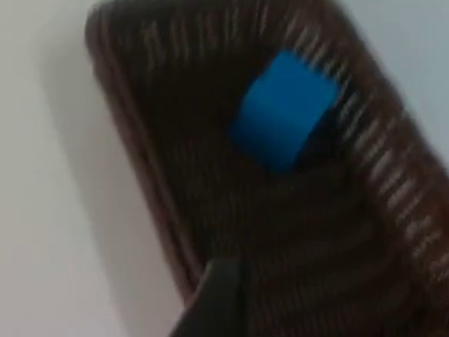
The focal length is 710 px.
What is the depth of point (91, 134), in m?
0.50
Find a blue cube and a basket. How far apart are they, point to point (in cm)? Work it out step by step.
Blue cube: at (282, 109), depth ≈ 45.7 cm
Basket: at (142, 130), depth ≈ 42.3 cm
Offset in the image plane ≈ 8.7 cm
Depth offset = 45.7 − 42.3 = 3.4 cm
Distance = √(offset in the image plane² + depth offset²) = √(8.7² + 3.4²) = 9.3 cm
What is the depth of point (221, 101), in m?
0.52
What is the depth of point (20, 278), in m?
0.43
